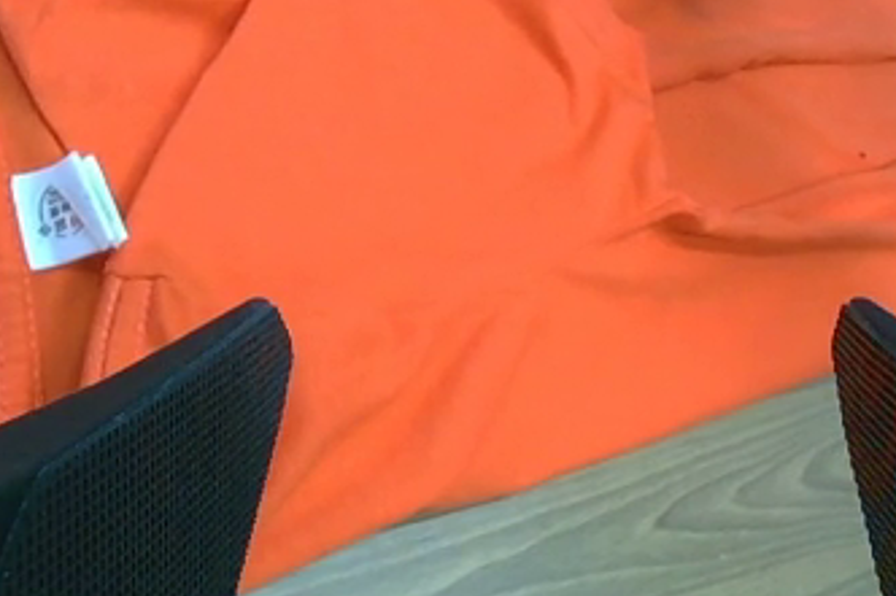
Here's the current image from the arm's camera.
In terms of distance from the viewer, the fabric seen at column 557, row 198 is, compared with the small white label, farther.
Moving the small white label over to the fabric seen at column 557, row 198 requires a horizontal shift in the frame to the right.
